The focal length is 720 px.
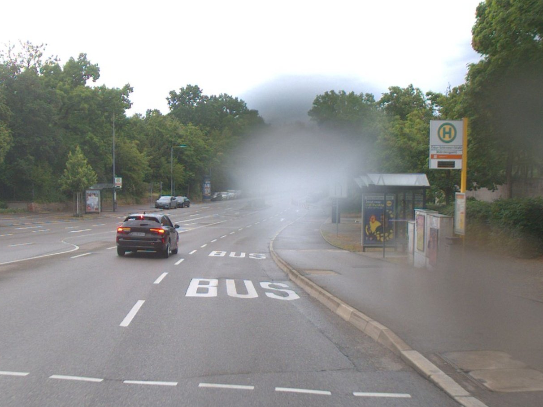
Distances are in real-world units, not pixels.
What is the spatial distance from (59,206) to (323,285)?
208ft

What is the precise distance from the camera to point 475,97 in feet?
65.7

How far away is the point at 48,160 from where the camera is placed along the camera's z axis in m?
70.2

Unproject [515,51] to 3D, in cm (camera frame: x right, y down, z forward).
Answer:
(660, -392, 2017)

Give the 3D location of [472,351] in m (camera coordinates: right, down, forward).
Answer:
(2.12, 1.50, 7.79)

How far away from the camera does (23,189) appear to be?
224 feet

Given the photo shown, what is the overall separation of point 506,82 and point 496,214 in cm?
416

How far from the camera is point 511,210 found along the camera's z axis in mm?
22737

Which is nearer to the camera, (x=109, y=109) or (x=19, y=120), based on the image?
(x=19, y=120)

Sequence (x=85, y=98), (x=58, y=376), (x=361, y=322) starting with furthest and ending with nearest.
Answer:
1. (x=85, y=98)
2. (x=361, y=322)
3. (x=58, y=376)

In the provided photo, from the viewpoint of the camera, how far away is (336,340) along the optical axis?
8.98 m

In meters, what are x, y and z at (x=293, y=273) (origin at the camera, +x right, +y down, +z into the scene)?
(0.57, 1.72, 18.77)

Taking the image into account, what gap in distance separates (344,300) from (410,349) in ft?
12.7

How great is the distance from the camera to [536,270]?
57.9 feet

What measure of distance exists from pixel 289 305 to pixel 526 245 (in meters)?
12.4

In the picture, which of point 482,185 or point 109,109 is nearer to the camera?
point 482,185

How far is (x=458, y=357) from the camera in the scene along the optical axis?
765 centimetres

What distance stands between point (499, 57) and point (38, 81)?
5786cm

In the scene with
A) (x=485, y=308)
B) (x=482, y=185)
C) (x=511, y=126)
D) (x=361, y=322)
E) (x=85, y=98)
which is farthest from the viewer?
(x=85, y=98)

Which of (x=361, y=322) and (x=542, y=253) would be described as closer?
(x=361, y=322)

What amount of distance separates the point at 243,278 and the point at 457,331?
917cm

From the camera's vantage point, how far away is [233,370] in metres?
7.05

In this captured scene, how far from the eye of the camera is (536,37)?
18288mm
